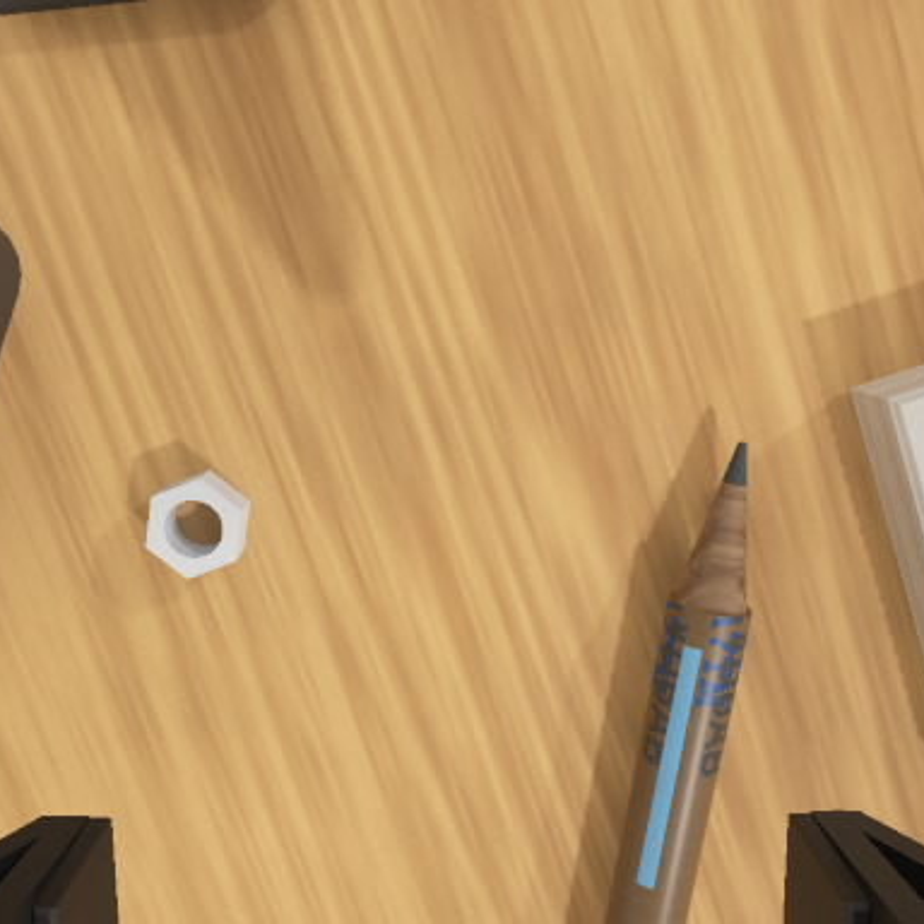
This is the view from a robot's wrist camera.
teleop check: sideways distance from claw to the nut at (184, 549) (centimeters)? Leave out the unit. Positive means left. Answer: 4.7
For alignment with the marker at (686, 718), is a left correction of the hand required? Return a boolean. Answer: false
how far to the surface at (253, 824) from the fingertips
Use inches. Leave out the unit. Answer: 4.3
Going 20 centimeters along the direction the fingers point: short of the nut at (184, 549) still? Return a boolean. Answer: false
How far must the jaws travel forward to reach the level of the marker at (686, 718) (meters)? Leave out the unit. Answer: 0.079
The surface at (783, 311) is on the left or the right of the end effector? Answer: right
